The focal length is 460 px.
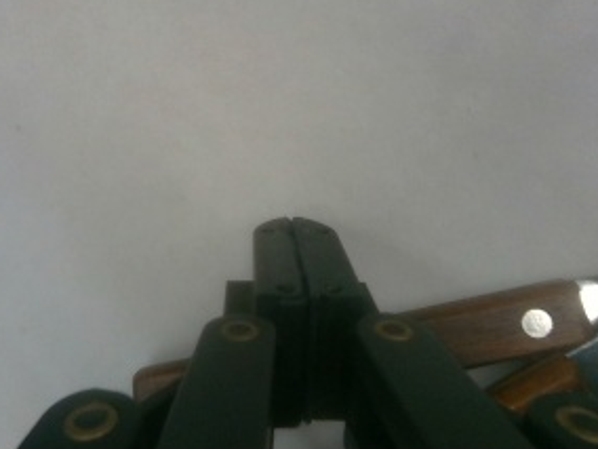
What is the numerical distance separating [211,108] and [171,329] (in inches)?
2.29

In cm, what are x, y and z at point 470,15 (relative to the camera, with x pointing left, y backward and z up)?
(-4.2, -11.9, 5.2)

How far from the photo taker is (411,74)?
11.8cm

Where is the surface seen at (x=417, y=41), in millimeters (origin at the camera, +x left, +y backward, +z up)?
(-30, -119, 46)

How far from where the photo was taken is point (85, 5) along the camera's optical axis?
0.126m

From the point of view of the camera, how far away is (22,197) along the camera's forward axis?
0.119m

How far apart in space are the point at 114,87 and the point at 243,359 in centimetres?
9.3

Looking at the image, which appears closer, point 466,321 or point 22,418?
point 466,321

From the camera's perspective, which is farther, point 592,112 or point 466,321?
point 592,112

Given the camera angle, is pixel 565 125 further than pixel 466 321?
Yes

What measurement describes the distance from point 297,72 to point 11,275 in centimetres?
9.4

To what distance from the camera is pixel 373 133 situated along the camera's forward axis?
0.116m

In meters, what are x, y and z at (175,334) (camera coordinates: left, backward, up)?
(0.031, -0.112, -0.027)

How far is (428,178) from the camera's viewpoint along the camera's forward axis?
114mm

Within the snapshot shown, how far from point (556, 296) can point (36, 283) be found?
0.123m

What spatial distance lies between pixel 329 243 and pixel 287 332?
0.021 m

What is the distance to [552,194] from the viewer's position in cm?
11.2

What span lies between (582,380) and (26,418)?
4.90 inches

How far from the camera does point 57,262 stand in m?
0.116

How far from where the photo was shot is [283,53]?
0.395 ft

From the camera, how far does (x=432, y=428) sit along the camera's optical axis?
5.2cm
